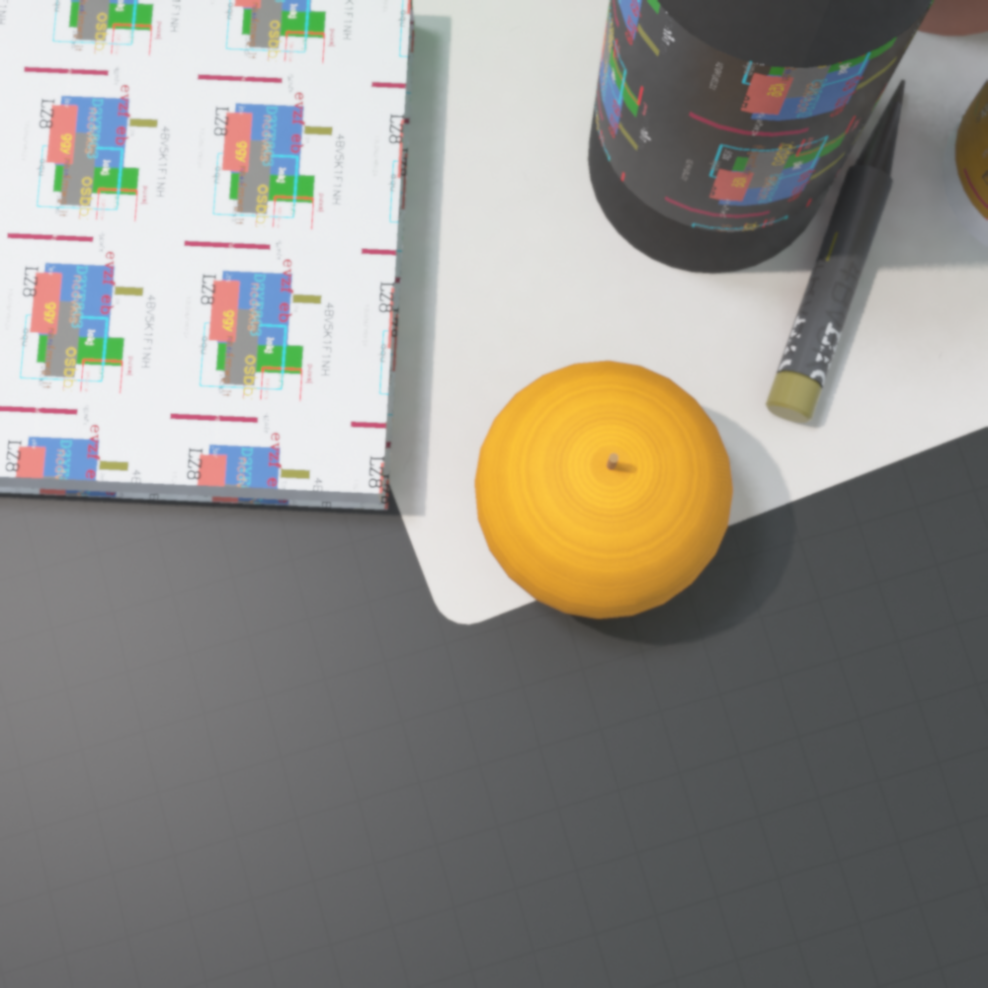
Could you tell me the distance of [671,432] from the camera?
0.46 m

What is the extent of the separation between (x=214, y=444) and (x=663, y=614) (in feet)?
0.47

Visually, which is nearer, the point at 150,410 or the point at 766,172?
the point at 766,172

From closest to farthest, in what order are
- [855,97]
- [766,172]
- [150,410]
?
1. [855,97]
2. [766,172]
3. [150,410]

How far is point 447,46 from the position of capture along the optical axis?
0.54 metres

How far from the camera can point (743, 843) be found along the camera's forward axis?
499 millimetres

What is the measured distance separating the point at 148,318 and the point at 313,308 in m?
0.05

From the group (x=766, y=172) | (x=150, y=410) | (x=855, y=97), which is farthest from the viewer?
(x=150, y=410)

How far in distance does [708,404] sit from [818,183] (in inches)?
3.16

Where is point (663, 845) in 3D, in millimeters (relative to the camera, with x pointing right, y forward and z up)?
(49, 499, -103)

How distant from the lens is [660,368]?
52.4 centimetres

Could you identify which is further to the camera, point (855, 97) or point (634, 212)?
point (634, 212)

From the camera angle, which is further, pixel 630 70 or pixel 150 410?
pixel 150 410

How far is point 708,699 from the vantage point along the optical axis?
50.6 centimetres

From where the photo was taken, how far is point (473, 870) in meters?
0.50

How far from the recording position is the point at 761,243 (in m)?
0.51

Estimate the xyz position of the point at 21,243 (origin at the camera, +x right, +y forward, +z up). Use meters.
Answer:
(-0.139, 0.502, 0.074)

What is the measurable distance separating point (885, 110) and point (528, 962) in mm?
280

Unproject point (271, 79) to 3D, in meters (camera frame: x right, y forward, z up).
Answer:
(-0.067, 0.512, 0.124)

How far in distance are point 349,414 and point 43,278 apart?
0.324 feet

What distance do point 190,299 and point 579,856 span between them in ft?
0.65

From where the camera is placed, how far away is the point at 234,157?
0.51 metres

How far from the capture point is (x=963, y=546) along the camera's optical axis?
0.52 meters
